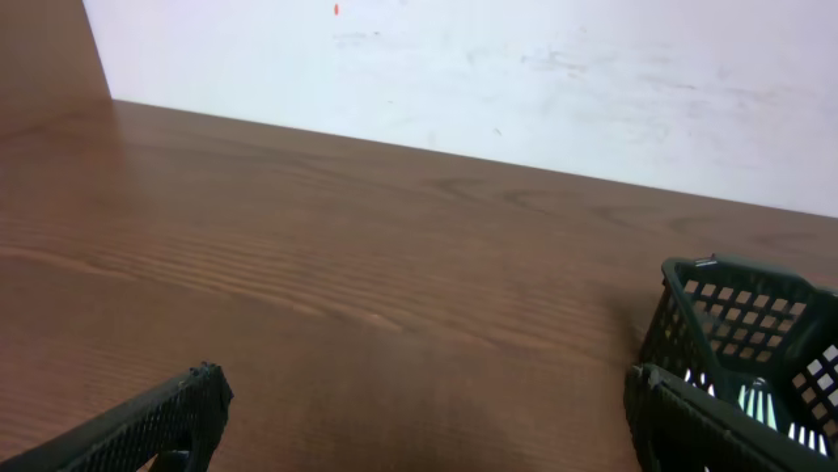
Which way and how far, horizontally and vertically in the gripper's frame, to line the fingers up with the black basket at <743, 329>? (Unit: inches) Right: 9.4 inches; down: 5.0 inches.
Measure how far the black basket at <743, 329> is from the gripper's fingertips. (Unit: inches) 12.8 inches.
